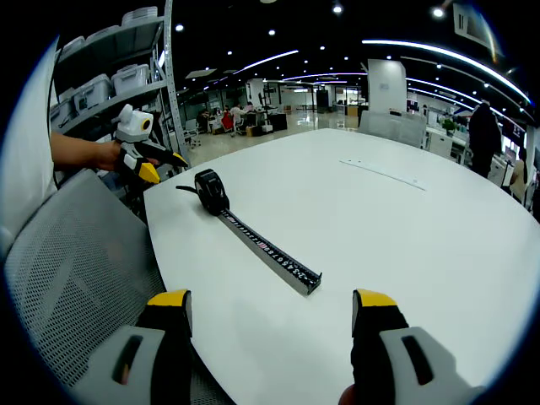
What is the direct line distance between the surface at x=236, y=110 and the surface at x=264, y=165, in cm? 493.0cm
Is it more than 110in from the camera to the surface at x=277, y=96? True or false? true
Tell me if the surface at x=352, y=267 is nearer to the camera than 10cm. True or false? false
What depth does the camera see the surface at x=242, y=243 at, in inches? 11.3in
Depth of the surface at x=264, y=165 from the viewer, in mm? 576mm
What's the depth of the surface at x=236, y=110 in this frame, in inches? 180.1in
